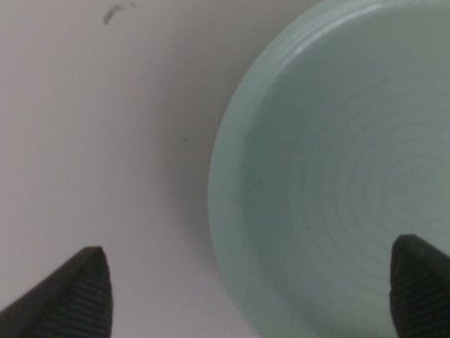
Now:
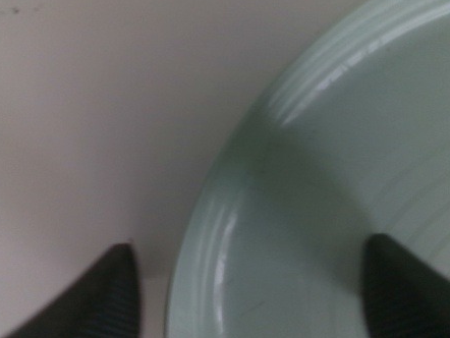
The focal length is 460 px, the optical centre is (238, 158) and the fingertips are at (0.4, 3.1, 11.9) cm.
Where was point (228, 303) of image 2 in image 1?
[240, 181]
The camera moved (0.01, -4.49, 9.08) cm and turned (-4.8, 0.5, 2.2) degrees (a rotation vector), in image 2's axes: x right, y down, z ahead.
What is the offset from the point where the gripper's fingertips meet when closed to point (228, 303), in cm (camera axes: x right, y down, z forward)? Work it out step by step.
In image 1: (240, 181)
Lens distortion: small
Corrected for the turn = (240, 181) rotated by (4.8, -0.5, -2.2) degrees = (236, 142)
Shift in y = 142 - 303 = -161 px
Pixels from centre = 142 - 158 = -16 px
Depth = (focal length * move down - pixels from centre * move ahead) / shift = (460 * (-4.49) - (-16) * 9.08) / (-161) = (-2065.4 - (-145.28)) / (-161) = -1920.12 / (-161) = 11.9 cm
Right of the camera = (x - centre x) * depth / focal length = (228 - 238) * 11.9 / 460 = -0.3 cm
Down from the camera = (y - centre y) * depth / focal length = (303 - 158) * 11.9 / 460 = 3.8 cm
From the fingertips = (right, down, depth) - fingertips = (-0.3, 3.8, 11.9) - (0.4, 3.1, 11.9) = (-0.7, 0.7, 0.0) cm
Between the fingers? yes
